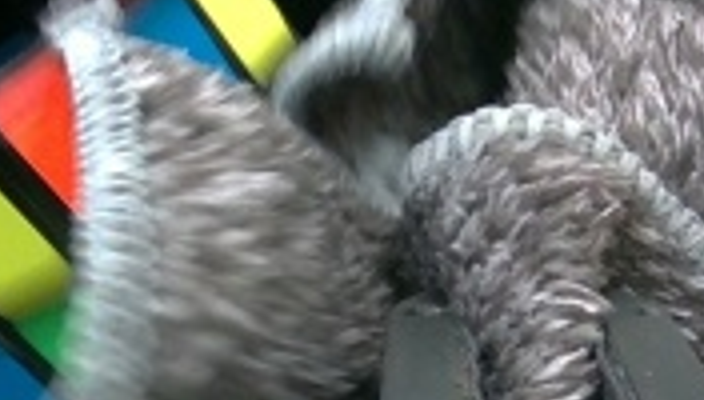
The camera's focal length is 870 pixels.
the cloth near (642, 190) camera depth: 10 cm
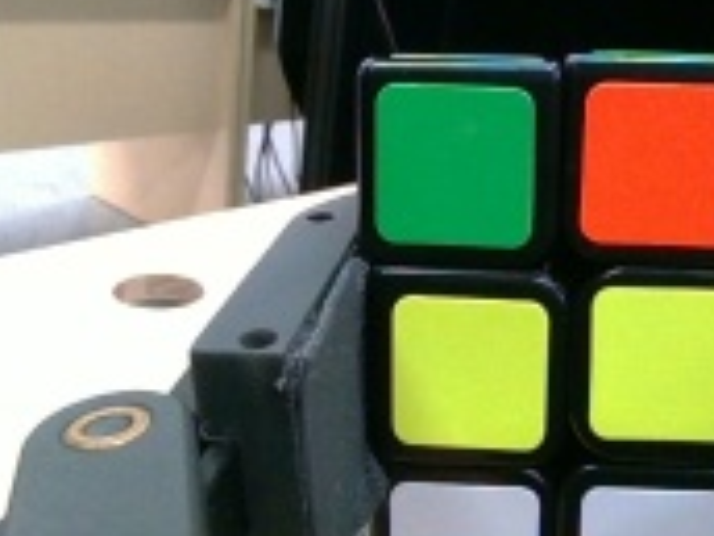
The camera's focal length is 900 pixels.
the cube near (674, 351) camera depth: 9 cm
